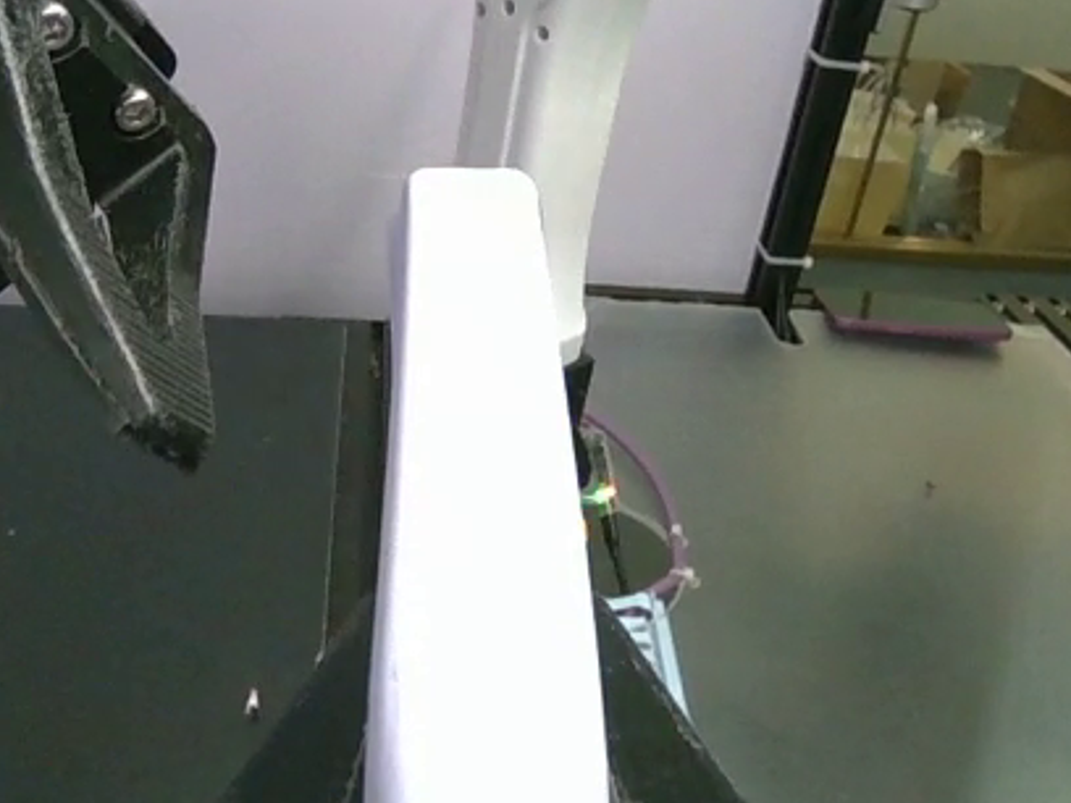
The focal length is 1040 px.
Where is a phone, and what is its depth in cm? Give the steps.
Location: (854, 310)
Edges: (823, 308), (1009, 325)
Size in the image = sqrt((1009 - 823)^2 + (325 - 308)^2) = 187 px
True size ≈ 15.6 cm
Depth = focal length * true size / size in the image = 1040 * 15.6 / 187 = 86.8 cm
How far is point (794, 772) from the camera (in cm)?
46.7
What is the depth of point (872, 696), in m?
0.51
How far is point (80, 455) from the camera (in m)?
0.60
